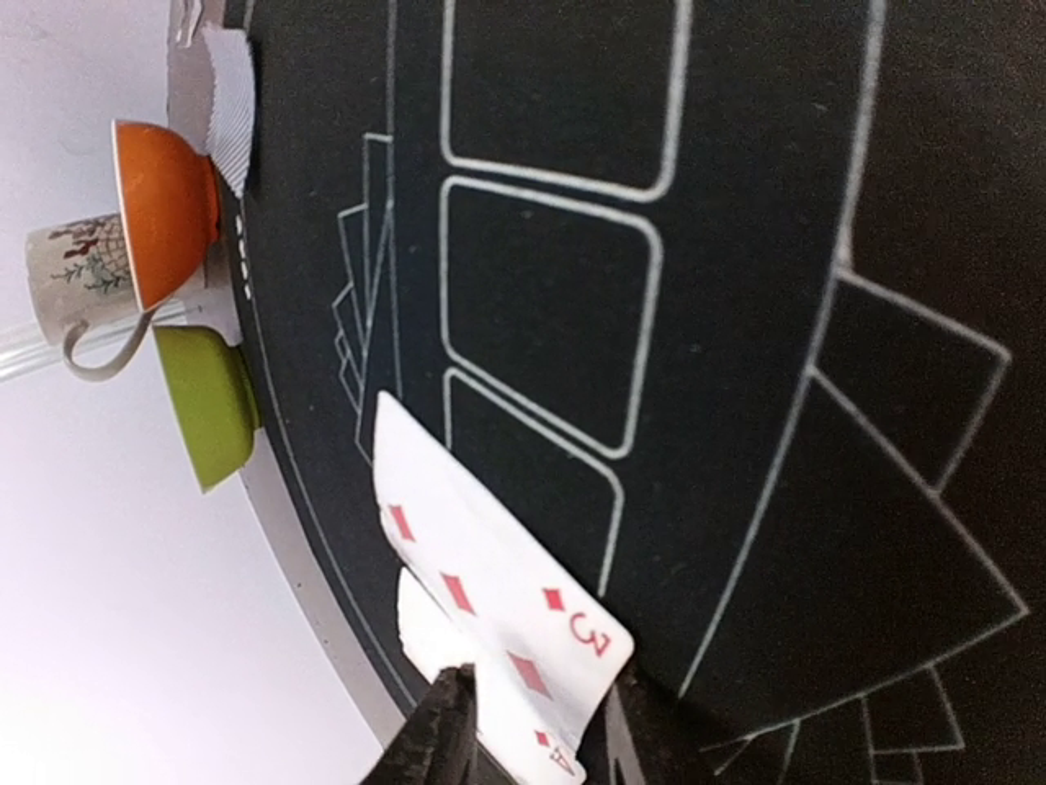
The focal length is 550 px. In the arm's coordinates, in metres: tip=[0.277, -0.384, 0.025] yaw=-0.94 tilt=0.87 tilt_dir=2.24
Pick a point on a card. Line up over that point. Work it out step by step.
Card: at (549, 638)
Spot straight below the gripper: (564, 676)
Offset right in the picture ≈ -0.005 m
Offset up in the picture ≈ 0.006 m
Picture right, in the arm's axes = (cos(yaw), sin(yaw)) = (cos(-0.94), sin(-0.94)) = (0.590, -0.808)
Picture up, in the arm's axes = (-sin(yaw), cos(yaw)) = (0.808, 0.590)
Move = offset right × picture right + offset up × picture up = -0.005 × (0.590, -0.808) + 0.006 × (0.808, 0.590) = (0.002, 0.008) m
New position = tip + move = (0.277, -0.384) + (0.002, 0.008) = (0.279, -0.376) m
Distance to move = √(0.002² + 0.008²) = 0.008 m
Lined up to begin with (within 0.02 m)? 0.008 < 0.02, so yes
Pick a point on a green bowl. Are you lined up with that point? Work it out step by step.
Green bowl: at (208, 383)
Spot straight below the gripper: (564, 676)
Offset right in the picture ≈ -0.269 m
Offset up in the picture ≈ -0.017 m (as if seen from straight overhead; perspective puts the point's pixel above the landing spot)
Picture right, in the arm's axes = (cos(yaw), sin(yaw)) = (cos(-0.94), sin(-0.94)) = (0.590, -0.808)
Picture up, in the arm's axes = (-sin(yaw), cos(yaw)) = (0.808, 0.590)
Move = offset right × picture right + offset up × picture up = -0.269 × (0.590, -0.808) + (-0.017) × (0.808, 0.590) = (-0.172, 0.207) m
New position = tip + move = (0.277, -0.384) + (-0.172, 0.207) = (0.105, -0.177) m
Distance to move = √((-0.172)² + 0.207²) = 0.269 m
Lined up (within 0.02 m)? 0.269 ≥ 0.02, so no
